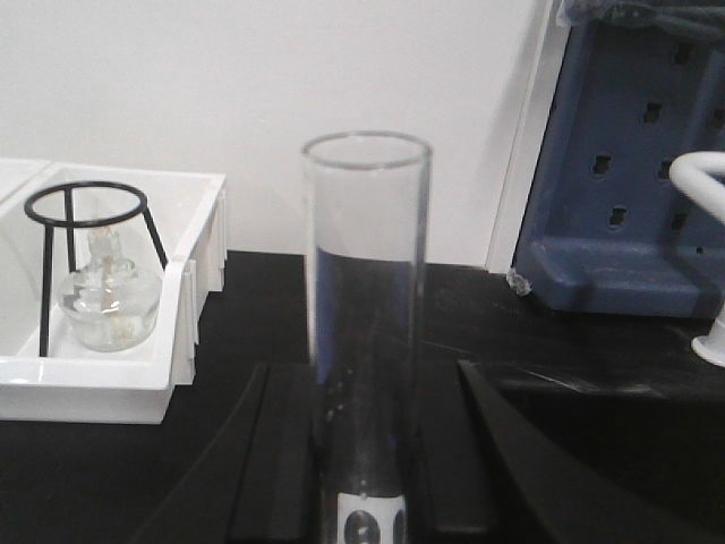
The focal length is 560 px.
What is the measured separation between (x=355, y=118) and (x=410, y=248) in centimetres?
50.2

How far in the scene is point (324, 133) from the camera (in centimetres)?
57.5

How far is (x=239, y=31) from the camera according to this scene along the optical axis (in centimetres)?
53.0

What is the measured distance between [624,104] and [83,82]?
0.519 m

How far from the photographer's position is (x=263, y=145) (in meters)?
0.581

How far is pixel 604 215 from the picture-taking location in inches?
23.45

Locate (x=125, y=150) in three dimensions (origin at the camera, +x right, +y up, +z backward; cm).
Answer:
(-24.2, 10.9, -57.9)

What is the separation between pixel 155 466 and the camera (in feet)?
1.202

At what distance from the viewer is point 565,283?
1.757 feet

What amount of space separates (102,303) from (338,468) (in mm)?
389

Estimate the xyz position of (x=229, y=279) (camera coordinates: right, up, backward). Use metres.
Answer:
(-0.136, -0.024, -0.578)

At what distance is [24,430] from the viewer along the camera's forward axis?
38.3 centimetres

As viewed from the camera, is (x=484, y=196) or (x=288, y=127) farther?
(x=484, y=196)

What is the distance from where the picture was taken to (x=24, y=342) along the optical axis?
446 millimetres

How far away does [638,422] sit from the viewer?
1.592ft

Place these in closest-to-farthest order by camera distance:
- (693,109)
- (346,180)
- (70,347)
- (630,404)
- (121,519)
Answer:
(346,180)
(121,519)
(70,347)
(630,404)
(693,109)

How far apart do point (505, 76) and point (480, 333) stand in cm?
25.3

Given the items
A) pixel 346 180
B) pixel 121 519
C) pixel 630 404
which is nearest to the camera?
pixel 346 180

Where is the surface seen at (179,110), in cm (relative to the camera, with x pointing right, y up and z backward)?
(-18.1, 14.5, -56.2)

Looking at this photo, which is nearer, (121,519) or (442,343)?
(121,519)

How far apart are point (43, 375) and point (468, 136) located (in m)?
0.431

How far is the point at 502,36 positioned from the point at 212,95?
11.23 inches

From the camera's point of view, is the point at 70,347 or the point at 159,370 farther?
the point at 70,347
